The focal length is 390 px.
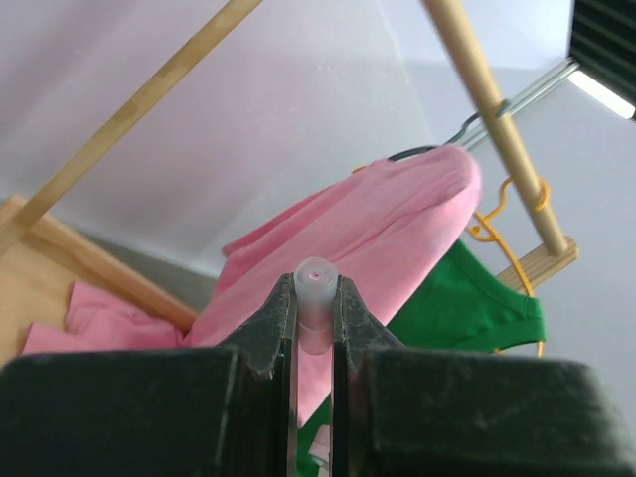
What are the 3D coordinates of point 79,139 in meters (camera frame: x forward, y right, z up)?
(0.532, -0.331, 0.139)

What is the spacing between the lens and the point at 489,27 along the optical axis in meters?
0.727

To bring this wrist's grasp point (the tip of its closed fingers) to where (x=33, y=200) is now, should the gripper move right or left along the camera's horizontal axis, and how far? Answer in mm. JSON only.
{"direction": "left", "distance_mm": 267}

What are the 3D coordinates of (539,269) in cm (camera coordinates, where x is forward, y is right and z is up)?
(56.4, 32.2, -4.3)

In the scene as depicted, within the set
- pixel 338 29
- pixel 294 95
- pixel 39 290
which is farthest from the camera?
pixel 294 95

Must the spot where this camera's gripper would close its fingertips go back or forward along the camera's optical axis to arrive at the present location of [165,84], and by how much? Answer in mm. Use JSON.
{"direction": "forward", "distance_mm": 180}

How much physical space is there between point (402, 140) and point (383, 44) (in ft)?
0.800

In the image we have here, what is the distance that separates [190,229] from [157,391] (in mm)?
757

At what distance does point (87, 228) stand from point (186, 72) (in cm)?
42.7

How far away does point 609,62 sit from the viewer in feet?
2.766

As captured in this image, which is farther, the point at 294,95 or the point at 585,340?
the point at 585,340

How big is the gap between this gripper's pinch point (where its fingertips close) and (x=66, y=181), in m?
0.318

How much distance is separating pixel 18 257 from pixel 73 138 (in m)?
0.172

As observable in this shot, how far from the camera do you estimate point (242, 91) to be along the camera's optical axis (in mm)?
597

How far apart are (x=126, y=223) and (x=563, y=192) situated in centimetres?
86.6

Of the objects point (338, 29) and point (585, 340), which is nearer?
point (338, 29)

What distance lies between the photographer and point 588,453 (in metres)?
0.030

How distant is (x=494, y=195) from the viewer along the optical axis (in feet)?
2.832

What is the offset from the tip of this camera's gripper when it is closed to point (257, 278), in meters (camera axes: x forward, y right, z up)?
(0.355, -0.076, -0.033)

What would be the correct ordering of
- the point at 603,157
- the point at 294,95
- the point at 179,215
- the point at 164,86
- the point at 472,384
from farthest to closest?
the point at 603,157, the point at 179,215, the point at 294,95, the point at 164,86, the point at 472,384

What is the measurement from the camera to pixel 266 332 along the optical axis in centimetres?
8.9

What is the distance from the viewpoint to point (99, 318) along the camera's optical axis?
495mm

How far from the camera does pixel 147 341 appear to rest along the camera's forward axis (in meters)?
0.544

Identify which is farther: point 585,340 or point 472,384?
point 585,340

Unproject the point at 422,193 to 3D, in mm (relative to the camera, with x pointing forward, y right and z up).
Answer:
(315, 85, 38)

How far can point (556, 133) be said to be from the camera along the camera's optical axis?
0.857 m

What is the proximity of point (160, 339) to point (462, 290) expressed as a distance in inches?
16.80
